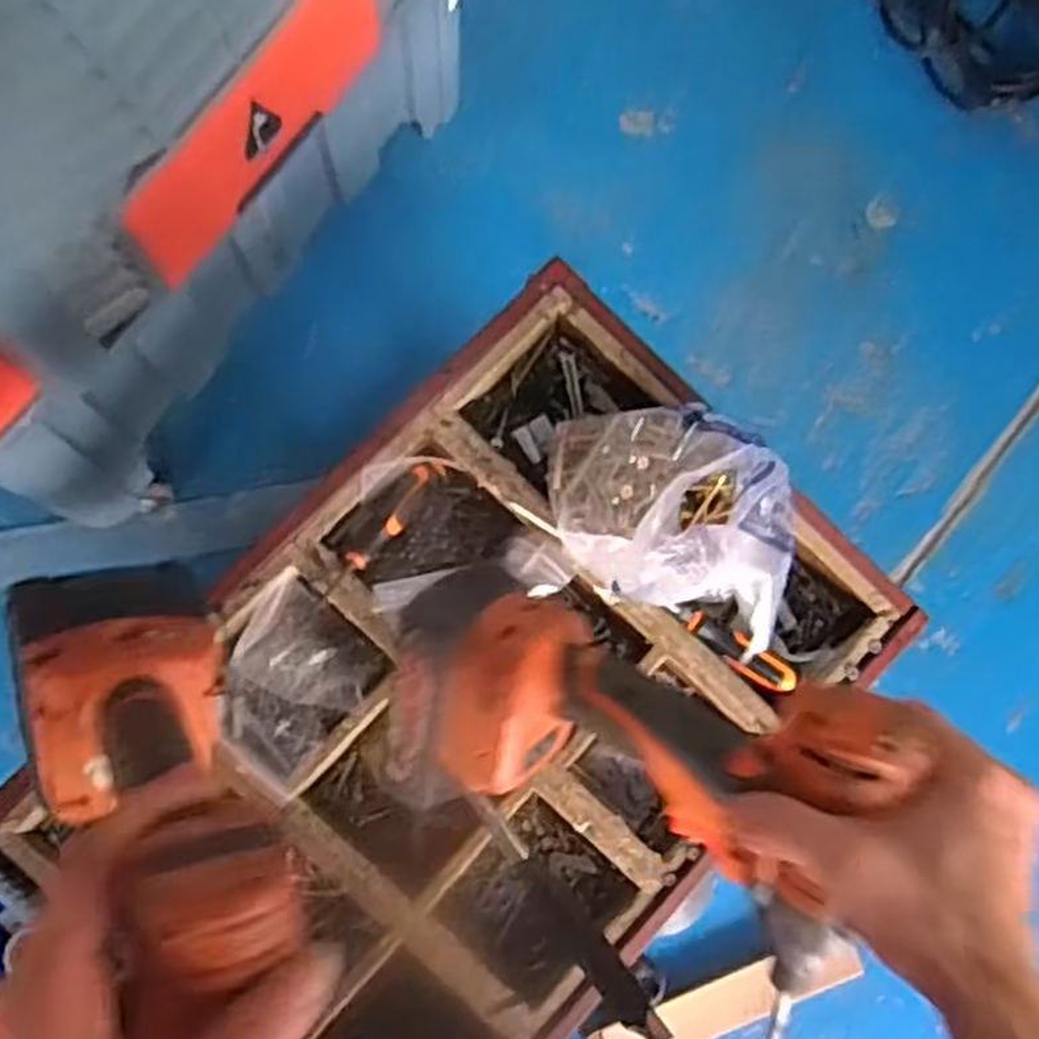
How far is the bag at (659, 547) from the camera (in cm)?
61.2
